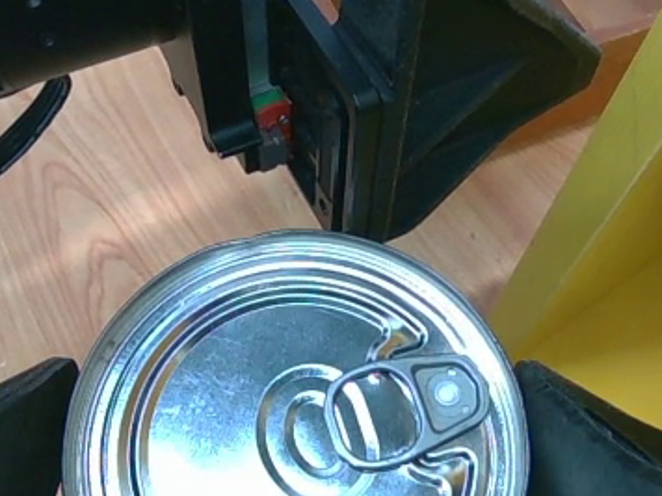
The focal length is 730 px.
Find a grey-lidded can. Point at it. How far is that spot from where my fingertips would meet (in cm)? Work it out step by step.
Where the fingertips would meet: pixel (290, 380), depth ≈ 14.9 cm
Grey-lidded can: pixel (296, 461), depth ≈ 12.6 cm
Forward = object depth - fingertip depth = 12.6 - 14.9 = -2.3 cm
Right of the fingertips ≈ 0.2 cm
Down from the fingertips ≈ 1.1 cm
Distance = sqrt(forward^2 + right^2 + down^2) = sqrt((-2.3)^2 + 0.2^2 + 1.1^2) = 2.6 cm
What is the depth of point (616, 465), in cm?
9.6
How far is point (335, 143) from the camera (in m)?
0.14
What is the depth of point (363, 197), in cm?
14.2
